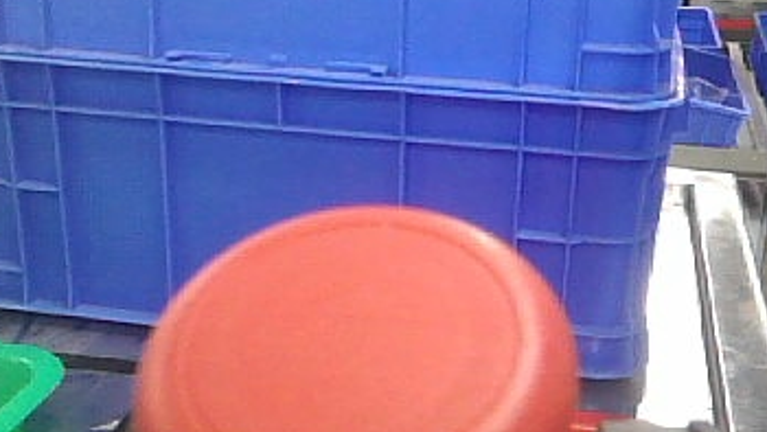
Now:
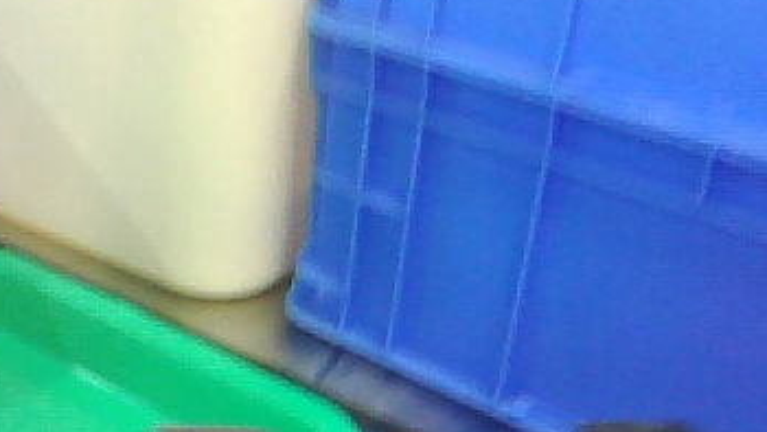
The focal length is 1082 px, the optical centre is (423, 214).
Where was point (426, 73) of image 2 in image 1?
[47, 66]
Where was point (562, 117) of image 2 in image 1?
[164, 79]
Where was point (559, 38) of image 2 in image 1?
[148, 23]
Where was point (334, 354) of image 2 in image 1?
[25, 320]
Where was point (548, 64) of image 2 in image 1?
[145, 44]
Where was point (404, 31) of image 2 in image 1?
[21, 40]
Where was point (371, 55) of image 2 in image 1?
out of view
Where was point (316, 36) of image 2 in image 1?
out of view
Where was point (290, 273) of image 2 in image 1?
out of view
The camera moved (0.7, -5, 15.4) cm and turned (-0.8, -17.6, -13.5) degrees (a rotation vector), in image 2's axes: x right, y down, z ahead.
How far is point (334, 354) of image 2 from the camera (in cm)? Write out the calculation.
Match in image 1: (25, 320)
Lens distortion: small
With the camera's turn undone = (25, 320) rotated by (0.8, 17.6, 13.5) degrees = (360, 247)
Parallax in y = 247 − 354 = -107 px
Pixels from centre = 247 − 214 = 33 px
Depth = (focal length × move down − pixels from centre × move ahead) / parallax = (1082 × (-5) − 33 × 15.4) / (-107) = (-5410 − 508.2) / (-107) = -5918.2 / (-107) = 55.3 cm
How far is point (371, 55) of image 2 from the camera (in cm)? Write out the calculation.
Match in image 1: out of view, so can't triangulate
Depth by eye ≈ 50.1 cm
